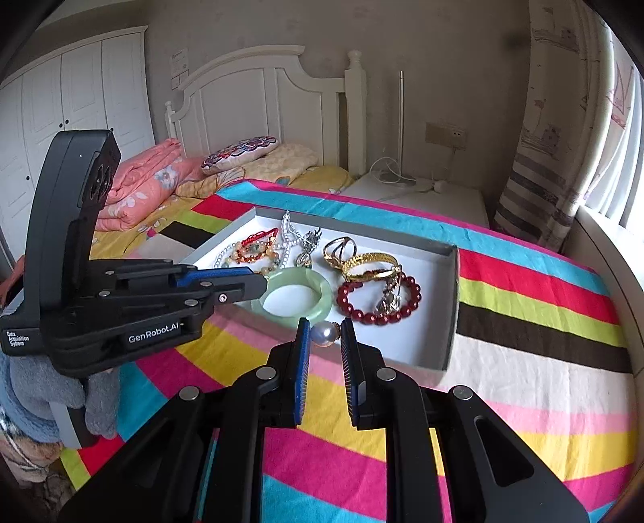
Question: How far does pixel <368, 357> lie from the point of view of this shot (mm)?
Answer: 90 millimeters.

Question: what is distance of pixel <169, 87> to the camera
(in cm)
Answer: 123.7 centimeters.

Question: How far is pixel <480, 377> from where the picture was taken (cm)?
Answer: 16.0 centimeters.

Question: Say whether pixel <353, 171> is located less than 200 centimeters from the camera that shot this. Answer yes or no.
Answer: Yes.

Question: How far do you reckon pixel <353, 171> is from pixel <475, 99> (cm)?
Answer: 63.7 centimeters.

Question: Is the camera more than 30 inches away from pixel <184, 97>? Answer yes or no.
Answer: Yes.

